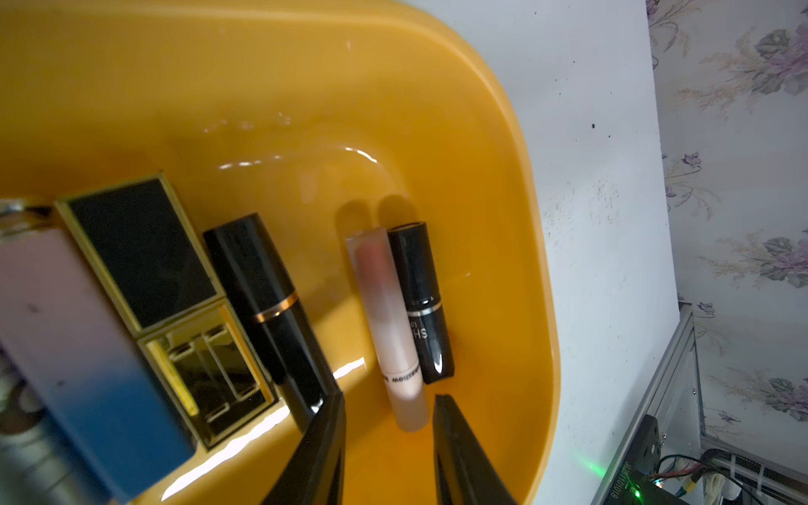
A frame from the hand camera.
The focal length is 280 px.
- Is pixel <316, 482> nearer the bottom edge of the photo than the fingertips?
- Yep
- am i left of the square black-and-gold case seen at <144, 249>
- Nope
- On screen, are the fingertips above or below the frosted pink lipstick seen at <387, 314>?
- Below
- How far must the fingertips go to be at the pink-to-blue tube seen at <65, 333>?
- 3.7 inches
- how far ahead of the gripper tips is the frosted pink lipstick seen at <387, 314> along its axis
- 1.5 inches
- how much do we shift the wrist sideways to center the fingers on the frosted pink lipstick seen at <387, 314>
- Left: 0.2 inches
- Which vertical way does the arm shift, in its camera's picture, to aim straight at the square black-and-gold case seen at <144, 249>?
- Up
